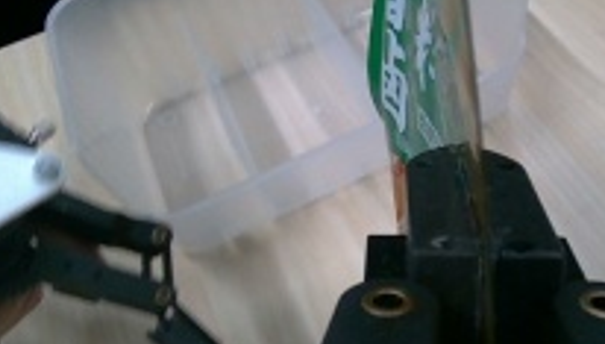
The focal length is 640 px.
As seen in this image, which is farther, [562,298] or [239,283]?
[239,283]

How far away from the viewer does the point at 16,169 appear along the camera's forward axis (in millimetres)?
183

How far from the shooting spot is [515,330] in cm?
7.3

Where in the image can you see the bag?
(421, 19)

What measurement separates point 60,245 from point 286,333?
0.126m

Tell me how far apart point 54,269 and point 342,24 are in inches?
10.83

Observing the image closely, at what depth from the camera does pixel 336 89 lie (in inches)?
16.32

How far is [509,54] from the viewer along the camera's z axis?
34.3 centimetres

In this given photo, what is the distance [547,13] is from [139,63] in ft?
0.888

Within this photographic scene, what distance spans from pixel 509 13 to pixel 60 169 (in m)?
0.258

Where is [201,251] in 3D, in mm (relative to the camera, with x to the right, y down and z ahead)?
(-53, 43, 360)

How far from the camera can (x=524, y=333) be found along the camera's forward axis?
7.3 centimetres

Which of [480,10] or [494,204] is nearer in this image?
[494,204]

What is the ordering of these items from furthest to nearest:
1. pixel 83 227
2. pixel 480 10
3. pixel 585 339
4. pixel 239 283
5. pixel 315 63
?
pixel 315 63, pixel 480 10, pixel 239 283, pixel 83 227, pixel 585 339

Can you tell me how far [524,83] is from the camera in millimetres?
384

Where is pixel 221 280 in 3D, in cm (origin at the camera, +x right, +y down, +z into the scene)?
(-4.1, 5.7, 35.2)

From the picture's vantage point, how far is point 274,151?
1.301ft

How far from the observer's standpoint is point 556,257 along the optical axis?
71 mm
